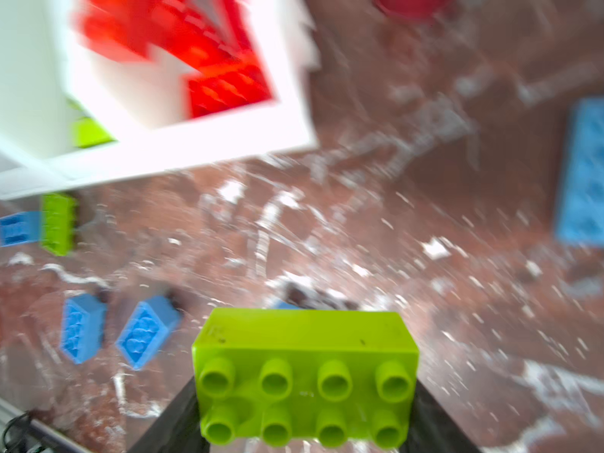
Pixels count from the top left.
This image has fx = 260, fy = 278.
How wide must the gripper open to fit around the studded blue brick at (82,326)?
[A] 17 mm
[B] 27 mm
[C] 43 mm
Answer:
[C]
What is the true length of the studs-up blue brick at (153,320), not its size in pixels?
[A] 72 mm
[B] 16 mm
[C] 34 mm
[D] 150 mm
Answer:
[A]
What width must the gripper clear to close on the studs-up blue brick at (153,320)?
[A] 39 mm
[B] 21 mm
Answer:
[A]
